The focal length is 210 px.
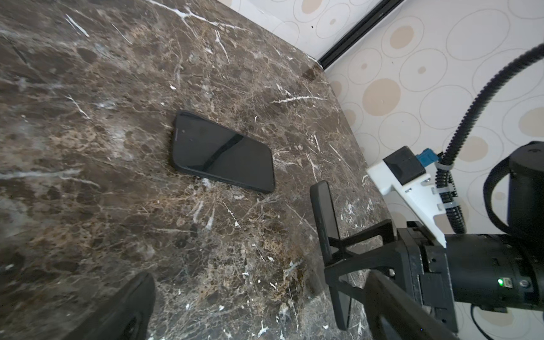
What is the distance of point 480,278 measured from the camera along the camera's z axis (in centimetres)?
19.4

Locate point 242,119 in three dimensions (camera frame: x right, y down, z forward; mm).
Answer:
(-48, -74, 326)

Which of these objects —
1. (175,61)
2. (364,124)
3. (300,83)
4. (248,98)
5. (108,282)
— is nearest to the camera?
(108,282)

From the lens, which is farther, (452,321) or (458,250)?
(458,250)

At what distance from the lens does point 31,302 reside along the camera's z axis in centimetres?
12.2

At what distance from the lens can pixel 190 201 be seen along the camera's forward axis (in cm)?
21.9

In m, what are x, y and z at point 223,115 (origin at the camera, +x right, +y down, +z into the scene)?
(-0.071, -0.075, 0.302)

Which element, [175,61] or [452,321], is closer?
[452,321]

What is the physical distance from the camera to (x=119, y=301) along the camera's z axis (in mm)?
71

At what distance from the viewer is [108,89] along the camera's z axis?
20.1 cm

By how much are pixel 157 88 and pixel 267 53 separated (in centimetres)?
30.8

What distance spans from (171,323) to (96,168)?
0.135 m

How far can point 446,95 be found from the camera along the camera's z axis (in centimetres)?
56.7

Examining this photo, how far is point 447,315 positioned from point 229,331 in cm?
18.3

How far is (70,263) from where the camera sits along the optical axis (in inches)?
5.51

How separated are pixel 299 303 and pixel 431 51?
0.666 metres

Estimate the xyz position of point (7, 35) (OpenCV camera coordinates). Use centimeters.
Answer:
(-22.2, -10.6, 15.9)

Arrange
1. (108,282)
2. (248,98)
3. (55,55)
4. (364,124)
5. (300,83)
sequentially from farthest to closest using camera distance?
(364,124) > (300,83) > (248,98) > (55,55) > (108,282)

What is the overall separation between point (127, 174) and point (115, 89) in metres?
0.090

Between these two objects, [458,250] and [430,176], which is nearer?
[458,250]

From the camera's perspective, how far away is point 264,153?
12.53 inches

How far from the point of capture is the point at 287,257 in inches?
11.12

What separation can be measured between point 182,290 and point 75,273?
0.258ft
